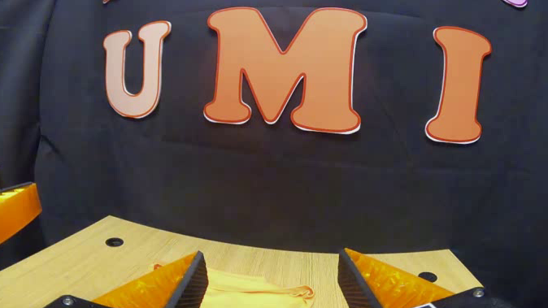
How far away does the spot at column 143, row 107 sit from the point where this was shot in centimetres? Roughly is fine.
62
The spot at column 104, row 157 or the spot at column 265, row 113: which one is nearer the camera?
spot at column 265, row 113
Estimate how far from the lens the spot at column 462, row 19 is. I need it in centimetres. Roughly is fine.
40
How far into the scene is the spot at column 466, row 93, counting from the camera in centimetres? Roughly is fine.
46
